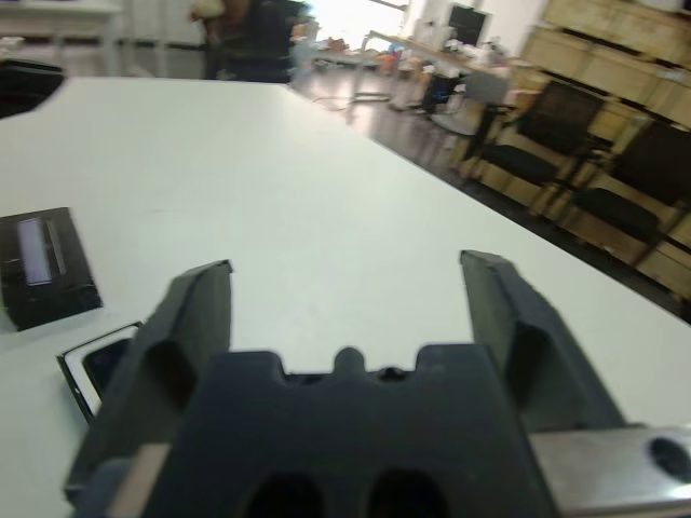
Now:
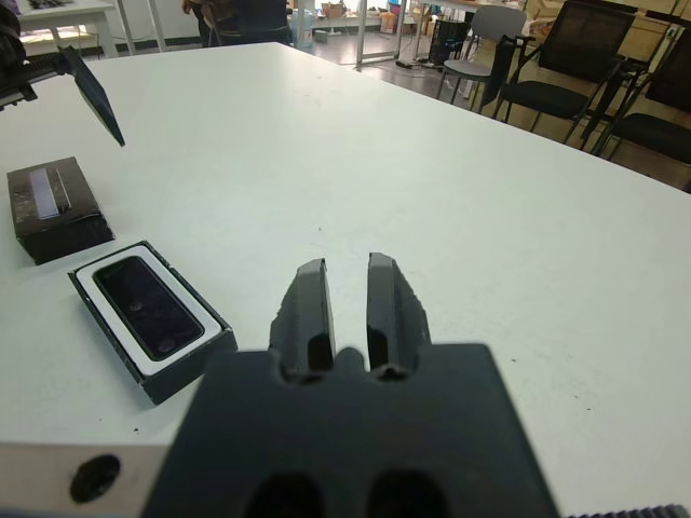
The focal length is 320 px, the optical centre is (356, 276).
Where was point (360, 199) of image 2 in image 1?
[348, 278]
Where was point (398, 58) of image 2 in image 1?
[391, 101]
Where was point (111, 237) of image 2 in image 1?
[100, 305]
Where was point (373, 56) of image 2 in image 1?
[367, 95]
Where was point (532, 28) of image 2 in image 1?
[516, 97]
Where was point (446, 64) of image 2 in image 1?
[434, 117]
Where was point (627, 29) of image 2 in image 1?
[597, 111]
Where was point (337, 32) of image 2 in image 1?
[337, 66]
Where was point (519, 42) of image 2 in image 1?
[501, 110]
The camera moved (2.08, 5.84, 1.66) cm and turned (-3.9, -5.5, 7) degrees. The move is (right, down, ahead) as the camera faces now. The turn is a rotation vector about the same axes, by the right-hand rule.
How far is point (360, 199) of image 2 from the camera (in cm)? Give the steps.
Same point in image 1: (348, 278)
Lens distortion: small
Corrected for the turn = (348, 278) rotated by (3.9, 5.5, -7) degrees = (378, 255)
Shift in y = 255 - 199 = 56 px
Pixels from centre = 255 - 276 = -21 px
Depth = (focal length * move down - pixels from centre * move ahead) / shift = (320 * 5.84 - (-21) * 1.66) / 56 = (1868.8 - (-34.86)) / 56 = 1903.66 / 56 = 34.0 cm
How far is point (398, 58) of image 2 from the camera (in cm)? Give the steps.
Same point in image 1: (391, 101)
Lens distortion: small
Corrected for the turn = (391, 101) rotated by (3.9, 5.5, -7) degrees = (400, 64)
Shift in y = 64 - 58 = 6 px, too small to triangulate
Estimated depth ~ 392.4 cm
